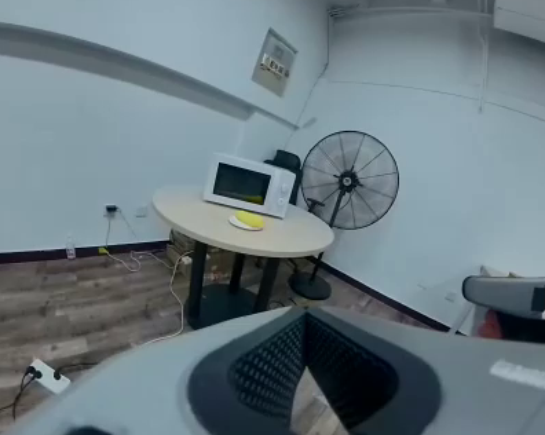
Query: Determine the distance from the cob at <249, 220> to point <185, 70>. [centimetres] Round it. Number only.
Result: 125
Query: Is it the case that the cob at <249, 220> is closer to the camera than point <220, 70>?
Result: Yes.
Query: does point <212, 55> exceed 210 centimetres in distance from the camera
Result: No.
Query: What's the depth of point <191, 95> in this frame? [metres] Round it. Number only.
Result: 1.53
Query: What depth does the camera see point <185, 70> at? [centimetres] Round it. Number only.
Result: 127
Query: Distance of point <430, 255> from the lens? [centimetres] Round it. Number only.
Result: 154
